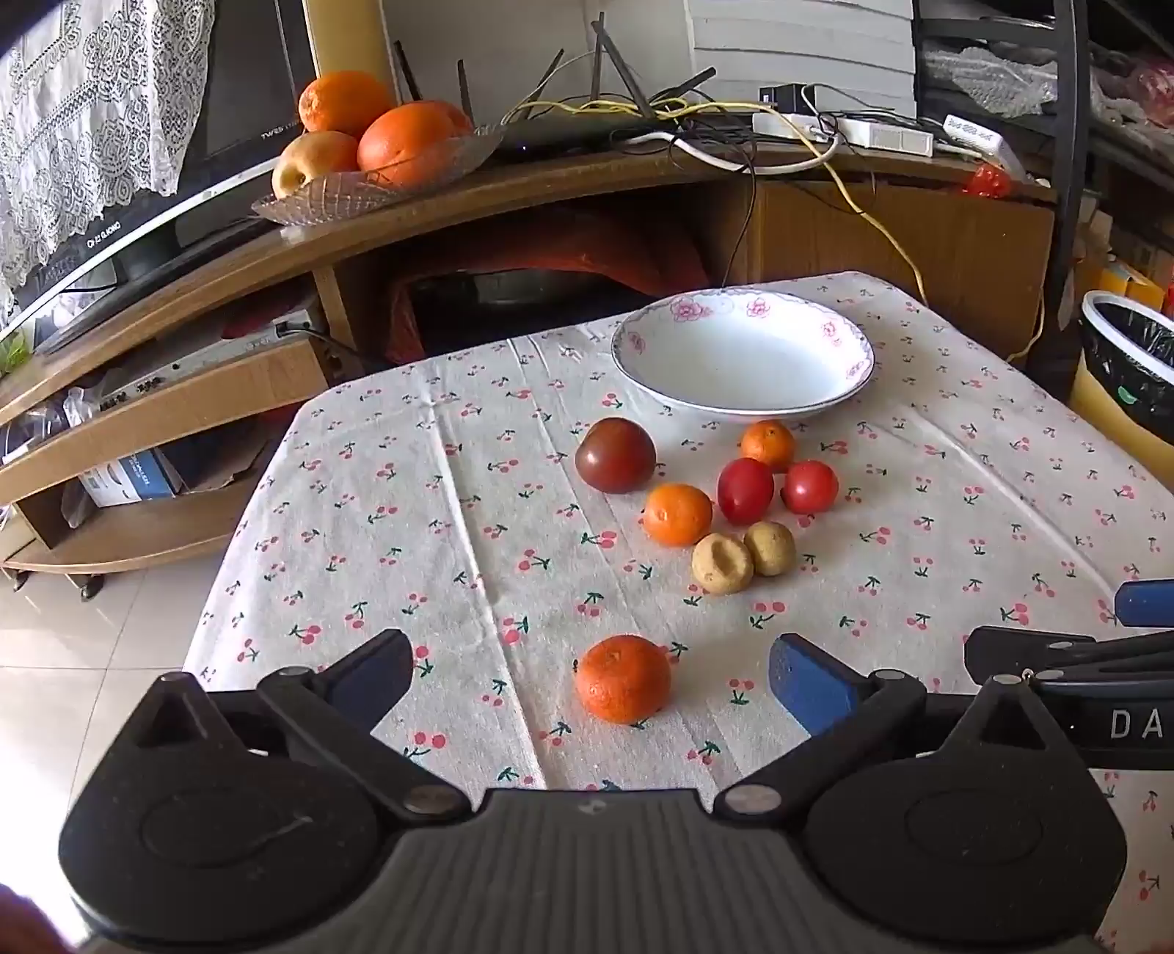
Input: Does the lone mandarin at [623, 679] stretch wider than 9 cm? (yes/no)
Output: no
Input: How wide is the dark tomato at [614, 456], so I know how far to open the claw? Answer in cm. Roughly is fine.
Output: 4 cm or so.
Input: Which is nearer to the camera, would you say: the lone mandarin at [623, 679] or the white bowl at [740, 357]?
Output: The lone mandarin is closer to the camera.
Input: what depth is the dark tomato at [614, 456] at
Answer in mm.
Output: Looks like 280 mm.
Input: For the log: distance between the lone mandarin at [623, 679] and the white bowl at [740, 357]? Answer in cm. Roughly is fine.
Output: I get 28 cm.
